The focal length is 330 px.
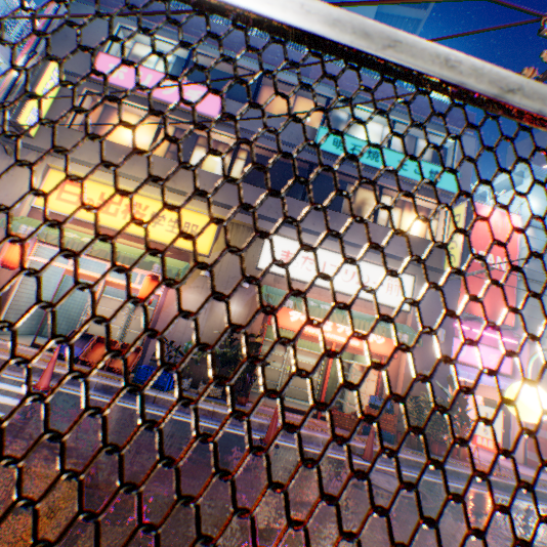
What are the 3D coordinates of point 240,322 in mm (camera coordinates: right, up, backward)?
(-1055, -1519, -10600)

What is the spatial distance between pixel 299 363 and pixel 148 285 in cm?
686

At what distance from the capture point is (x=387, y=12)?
67.8ft

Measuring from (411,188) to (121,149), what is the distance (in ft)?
34.0

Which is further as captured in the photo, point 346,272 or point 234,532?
point 346,272

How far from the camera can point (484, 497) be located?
7.53 m

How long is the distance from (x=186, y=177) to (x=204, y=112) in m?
2.52

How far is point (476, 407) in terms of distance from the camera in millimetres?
458

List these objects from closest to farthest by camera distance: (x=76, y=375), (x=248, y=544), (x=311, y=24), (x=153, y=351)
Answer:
(x=76, y=375) → (x=311, y=24) → (x=248, y=544) → (x=153, y=351)

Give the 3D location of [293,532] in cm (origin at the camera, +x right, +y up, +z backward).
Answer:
(24, -299, -399)

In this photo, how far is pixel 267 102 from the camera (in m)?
0.50

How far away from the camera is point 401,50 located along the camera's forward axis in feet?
1.68

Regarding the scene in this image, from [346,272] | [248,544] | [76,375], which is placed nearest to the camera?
[76,375]

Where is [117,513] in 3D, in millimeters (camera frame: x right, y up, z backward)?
(-1559, -2388, -3458)

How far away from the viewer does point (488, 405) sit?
33.8 ft

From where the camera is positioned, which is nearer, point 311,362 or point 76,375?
point 76,375

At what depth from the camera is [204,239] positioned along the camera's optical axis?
10754 mm

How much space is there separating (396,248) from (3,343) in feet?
40.1

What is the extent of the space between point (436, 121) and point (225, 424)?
15.4 meters

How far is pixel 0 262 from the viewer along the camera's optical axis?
9652 mm

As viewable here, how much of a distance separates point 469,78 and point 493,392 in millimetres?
17096

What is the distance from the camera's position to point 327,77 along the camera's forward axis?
0.52m

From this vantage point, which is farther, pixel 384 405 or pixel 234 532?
pixel 234 532
